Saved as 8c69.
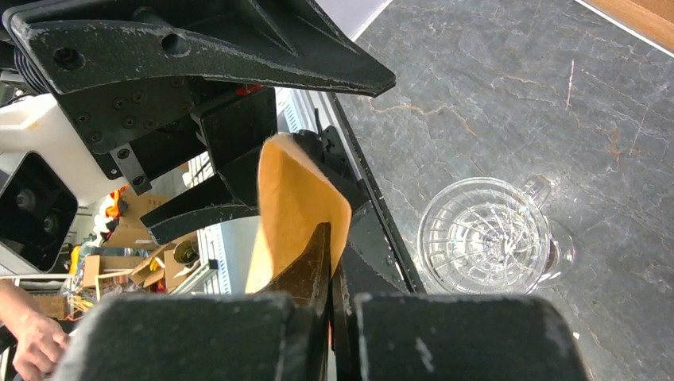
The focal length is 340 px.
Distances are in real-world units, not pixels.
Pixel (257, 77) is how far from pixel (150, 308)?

~11.1 centimeters

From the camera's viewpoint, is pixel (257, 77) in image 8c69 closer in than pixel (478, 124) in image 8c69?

yes

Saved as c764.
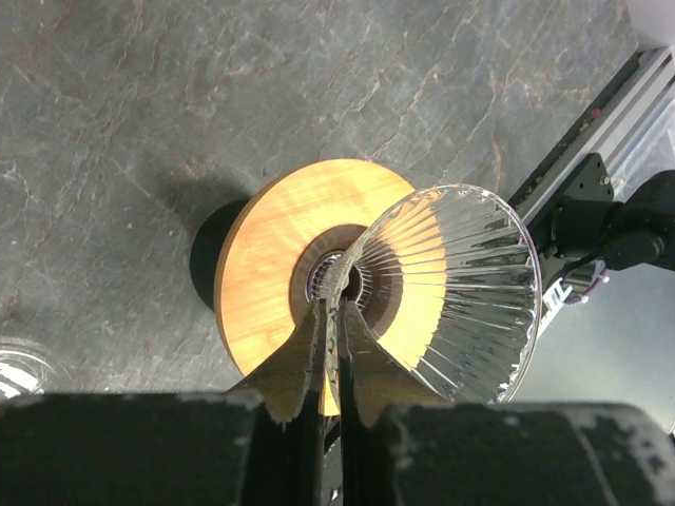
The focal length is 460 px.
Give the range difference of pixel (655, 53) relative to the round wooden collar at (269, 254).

~40.1 centimeters

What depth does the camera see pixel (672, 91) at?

~60.6 centimeters

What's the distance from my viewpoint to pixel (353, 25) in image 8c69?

~73.5 centimeters

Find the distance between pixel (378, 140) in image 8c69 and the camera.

~63.5 centimeters

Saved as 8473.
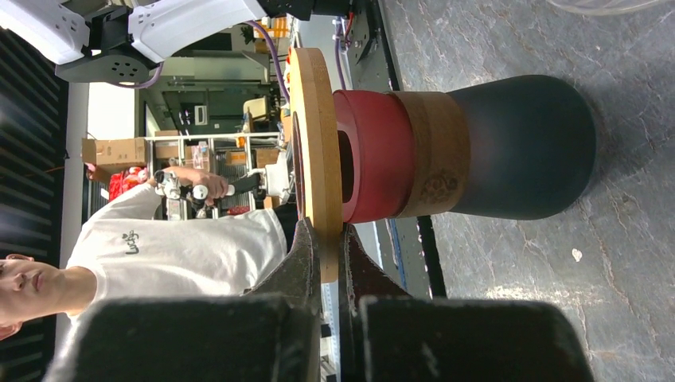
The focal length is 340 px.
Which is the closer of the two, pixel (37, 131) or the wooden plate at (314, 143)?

the wooden plate at (314, 143)

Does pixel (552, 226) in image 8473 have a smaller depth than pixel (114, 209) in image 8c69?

yes

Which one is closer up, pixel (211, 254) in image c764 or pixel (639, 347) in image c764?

pixel (211, 254) in image c764

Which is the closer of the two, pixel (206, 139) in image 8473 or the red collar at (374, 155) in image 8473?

the red collar at (374, 155) in image 8473

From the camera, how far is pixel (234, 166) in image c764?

~32.4 centimeters

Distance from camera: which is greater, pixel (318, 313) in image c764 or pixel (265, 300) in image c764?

pixel (265, 300) in image c764

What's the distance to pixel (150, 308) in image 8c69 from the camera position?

~3.3 centimeters

